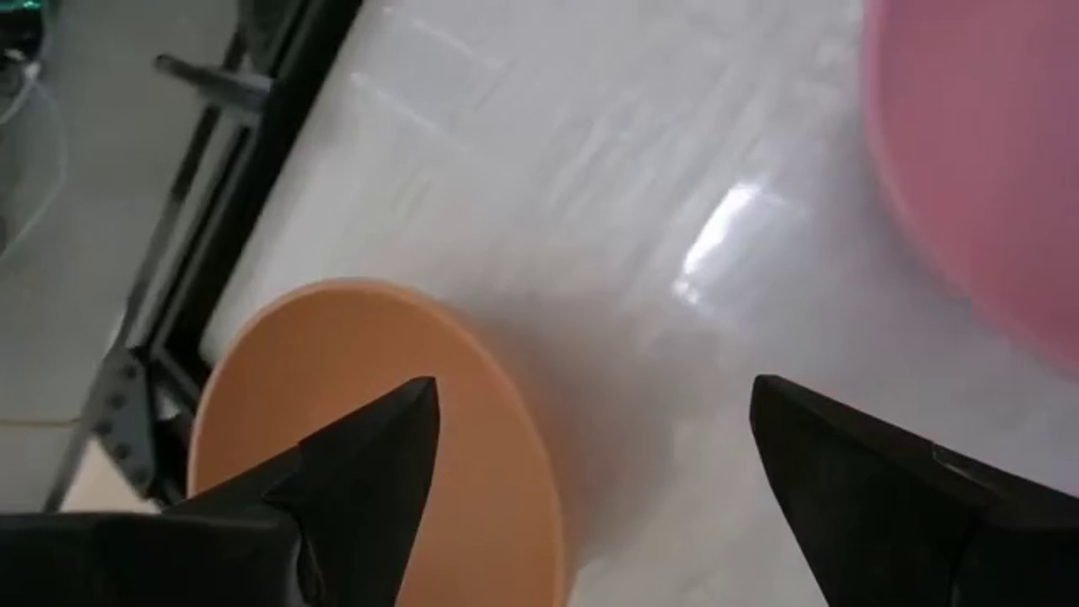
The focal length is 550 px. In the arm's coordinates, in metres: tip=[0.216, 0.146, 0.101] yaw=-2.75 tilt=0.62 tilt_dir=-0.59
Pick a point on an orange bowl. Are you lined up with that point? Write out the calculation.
Orange bowl: pixel (477, 464)
Spot straight below the gripper: (677, 398)
Error right in the picture ≈ -0.087 m
Error up in the picture ≈ -0.028 m
Picture right, in the arm's axes = (cos(yaw), sin(yaw)) = (cos(-2.75), sin(-2.75)) = (-0.924, -0.382)
Picture up, in the arm's axes = (-sin(yaw), cos(yaw)) = (0.382, -0.924)
Move = error right × picture right + error up × picture up = -0.087 × (-0.924, -0.382) + (-0.028) × (0.382, -0.924) = (0.070, 0.059) m
Goal = tip + move = (0.216, 0.146) + (0.070, 0.059) = (0.286, 0.205) m
Distance to move = √(0.070² + 0.059²) = 0.092 m
Lined up (within 0.02 m)? 0.092 ≥ 0.02, so no
